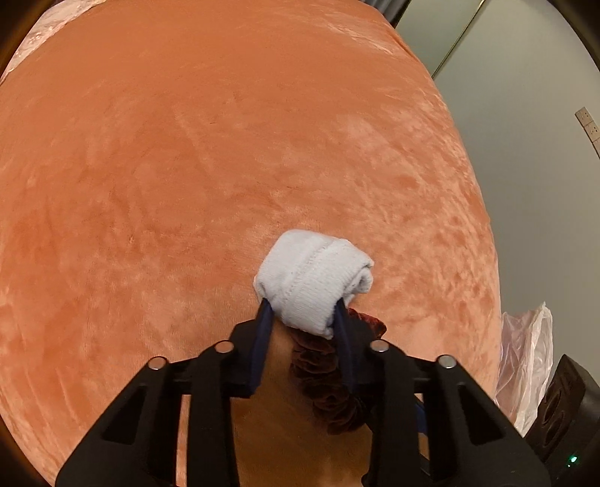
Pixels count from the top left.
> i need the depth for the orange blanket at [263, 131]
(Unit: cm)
~17.3 centimetres
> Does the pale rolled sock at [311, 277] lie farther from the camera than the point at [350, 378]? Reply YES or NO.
YES
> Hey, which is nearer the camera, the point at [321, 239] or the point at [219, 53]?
the point at [321, 239]
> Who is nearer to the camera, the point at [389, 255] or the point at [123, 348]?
the point at [123, 348]
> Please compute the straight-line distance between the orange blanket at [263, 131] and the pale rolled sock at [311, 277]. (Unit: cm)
~13.1 centimetres
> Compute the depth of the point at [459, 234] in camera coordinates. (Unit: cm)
~20.4 centimetres
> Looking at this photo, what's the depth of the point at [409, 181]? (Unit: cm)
~20.2 centimetres
